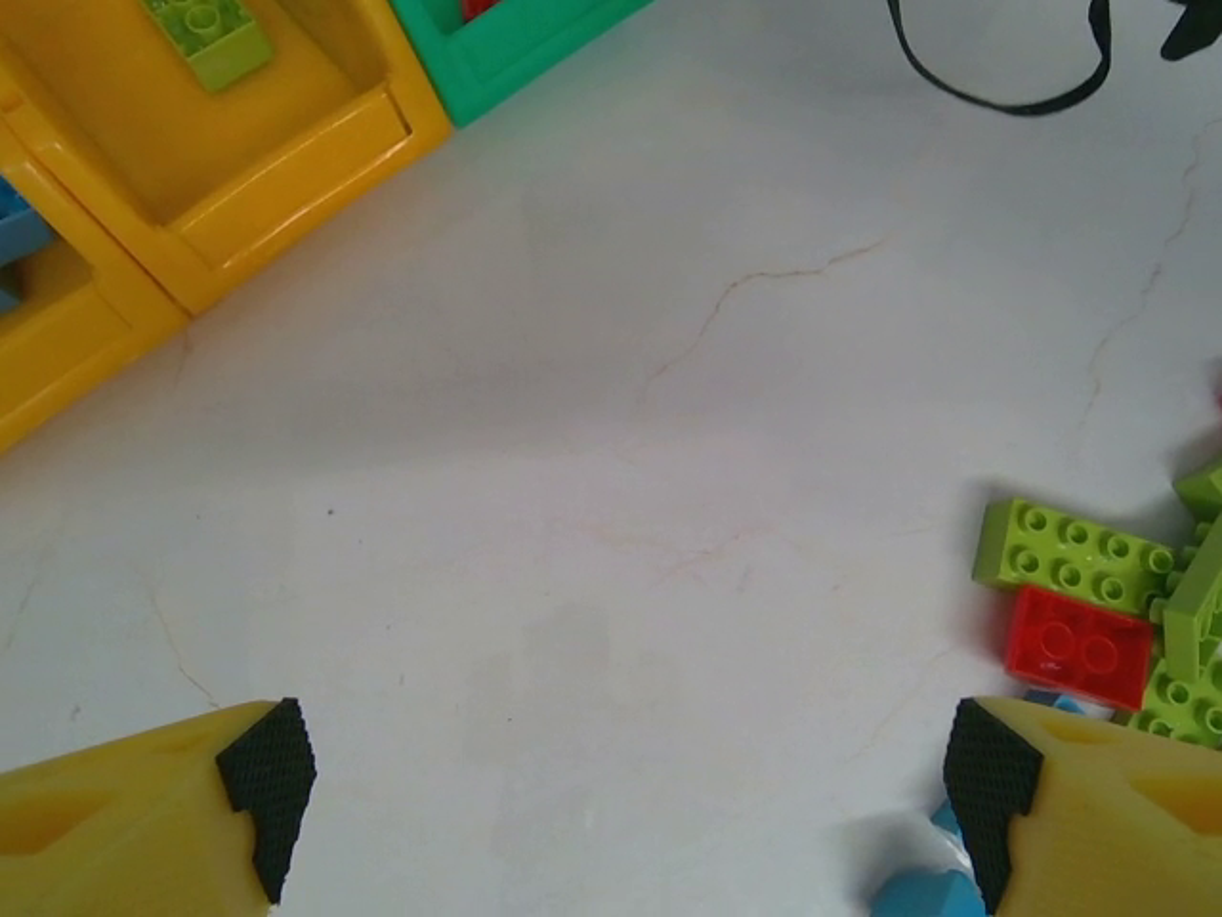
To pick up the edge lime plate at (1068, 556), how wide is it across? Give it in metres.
roughly 0.028 m

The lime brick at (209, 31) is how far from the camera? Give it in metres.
roughly 0.293 m

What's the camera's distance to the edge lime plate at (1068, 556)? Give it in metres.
roughly 0.274 m

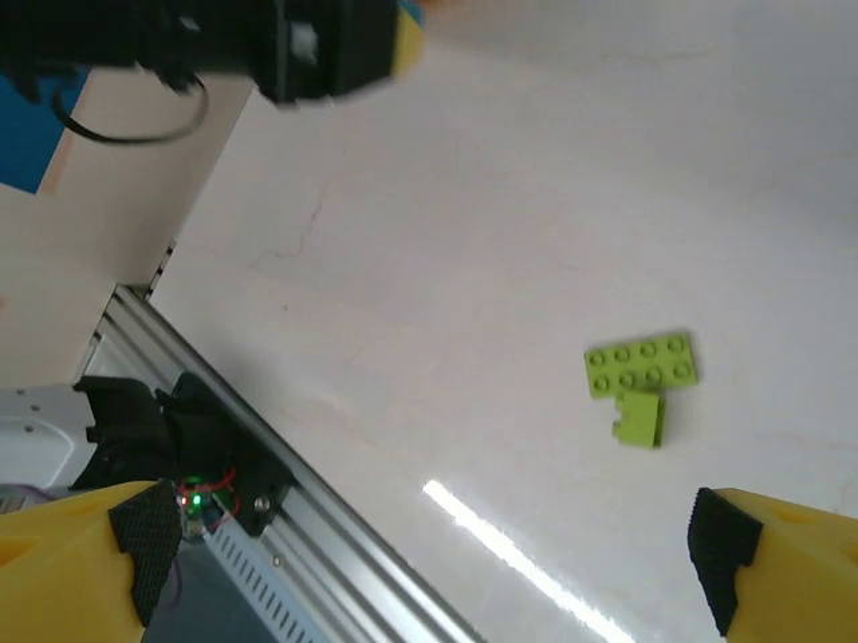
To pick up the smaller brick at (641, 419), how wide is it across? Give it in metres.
roughly 0.023 m

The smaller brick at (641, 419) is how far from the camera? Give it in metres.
roughly 0.303 m

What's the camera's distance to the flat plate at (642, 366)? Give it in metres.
roughly 0.328 m

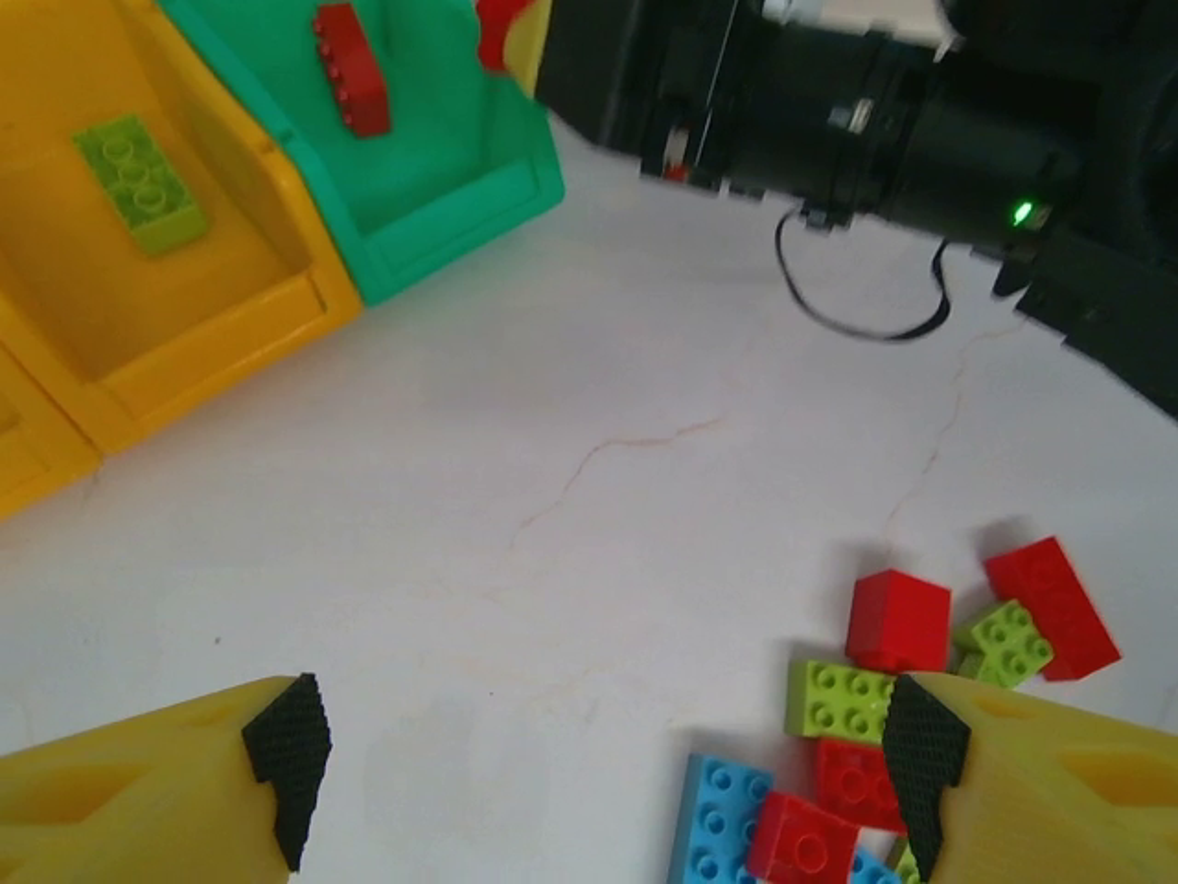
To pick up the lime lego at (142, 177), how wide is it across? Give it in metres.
roughly 0.032 m

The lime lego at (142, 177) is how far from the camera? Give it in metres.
roughly 0.336 m

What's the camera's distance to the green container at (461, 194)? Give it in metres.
roughly 0.338 m

